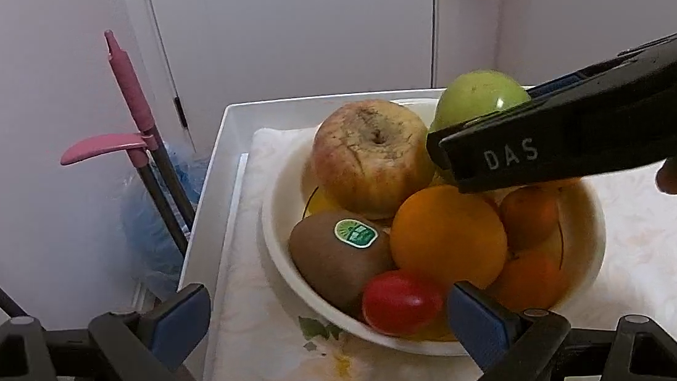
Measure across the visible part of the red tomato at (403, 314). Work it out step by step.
Actual span ≈ 2.7 cm
Edges: (403, 337), (405, 273)
Apparent span = √((405 − 403)² + (337 − 273)²) = 64 px
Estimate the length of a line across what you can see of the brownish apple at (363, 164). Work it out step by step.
Actual span ≈ 7.0 cm
Edges: (327, 197), (418, 115)
Apparent span = √((418 − 327)² + (197 − 115)²) = 122 px
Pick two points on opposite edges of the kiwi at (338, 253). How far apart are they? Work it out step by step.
Actual span ≈ 4.3 cm
Edges: (313, 289), (364, 218)
Apparent span = √((364 − 313)² + (289 − 218)²) = 87 px
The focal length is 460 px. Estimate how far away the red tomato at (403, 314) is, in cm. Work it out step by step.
Depth = focal length × actual span ÷ apparent span = 460 × 2.7 ÷ 64 = 19.4 cm
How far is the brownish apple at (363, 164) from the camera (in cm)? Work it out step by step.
Depth = focal length × actual span ÷ apparent span = 460 × 7.0 ÷ 122 = 26.4 cm
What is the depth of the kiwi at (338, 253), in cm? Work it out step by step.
Depth = focal length × actual span ÷ apparent span = 460 × 4.3 ÷ 87 = 22.7 cm
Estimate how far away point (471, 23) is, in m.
1.16
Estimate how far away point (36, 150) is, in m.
0.71
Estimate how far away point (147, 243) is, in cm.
92.2
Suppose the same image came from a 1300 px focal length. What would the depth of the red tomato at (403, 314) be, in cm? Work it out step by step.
Depth = focal length × actual span ÷ apparent span = 1300 × 2.7 ÷ 64 = 54.8 cm
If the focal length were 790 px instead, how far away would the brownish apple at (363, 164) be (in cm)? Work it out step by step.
Depth = focal length × actual span ÷ apparent span = 790 × 7.0 ÷ 122 = 45.3 cm
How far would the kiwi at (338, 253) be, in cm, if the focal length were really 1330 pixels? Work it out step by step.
Depth = focal length × actual span ÷ apparent span = 1330 × 4.3 ÷ 87 = 65.7 cm
